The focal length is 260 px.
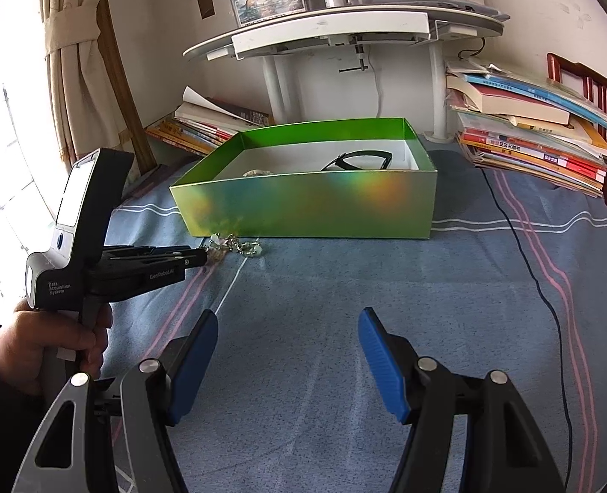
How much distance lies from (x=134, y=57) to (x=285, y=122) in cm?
42.2

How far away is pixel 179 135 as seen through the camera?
520 millimetres

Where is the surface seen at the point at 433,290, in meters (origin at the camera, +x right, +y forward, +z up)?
(0.106, 0.194, -0.035)

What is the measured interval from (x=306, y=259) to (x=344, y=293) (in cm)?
5.6

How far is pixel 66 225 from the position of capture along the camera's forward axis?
0.12 metres

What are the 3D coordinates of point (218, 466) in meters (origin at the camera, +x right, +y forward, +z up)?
(-0.049, 0.111, -0.133)

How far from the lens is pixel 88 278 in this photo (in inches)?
4.86

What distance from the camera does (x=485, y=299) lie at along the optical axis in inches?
6.85

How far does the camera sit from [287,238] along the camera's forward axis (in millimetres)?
277

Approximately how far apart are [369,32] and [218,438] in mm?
399

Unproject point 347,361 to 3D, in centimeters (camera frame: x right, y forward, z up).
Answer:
(3.0, 16.3, -7.7)

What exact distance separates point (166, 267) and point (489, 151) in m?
0.46

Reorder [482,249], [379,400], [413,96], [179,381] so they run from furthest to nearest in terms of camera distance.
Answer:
[413,96] → [482,249] → [379,400] → [179,381]

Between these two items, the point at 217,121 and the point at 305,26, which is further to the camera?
the point at 217,121

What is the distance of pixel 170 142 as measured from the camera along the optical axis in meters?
0.52

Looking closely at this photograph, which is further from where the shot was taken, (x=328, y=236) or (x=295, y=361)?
(x=328, y=236)

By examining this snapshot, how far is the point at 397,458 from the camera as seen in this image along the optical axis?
105 mm

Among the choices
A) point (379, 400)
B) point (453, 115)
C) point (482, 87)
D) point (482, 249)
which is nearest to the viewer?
point (379, 400)

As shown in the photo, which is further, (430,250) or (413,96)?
(413,96)

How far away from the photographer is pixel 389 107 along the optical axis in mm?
515

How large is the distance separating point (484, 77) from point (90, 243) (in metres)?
0.46

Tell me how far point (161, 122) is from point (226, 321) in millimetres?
545

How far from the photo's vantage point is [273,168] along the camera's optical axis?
40.6 centimetres
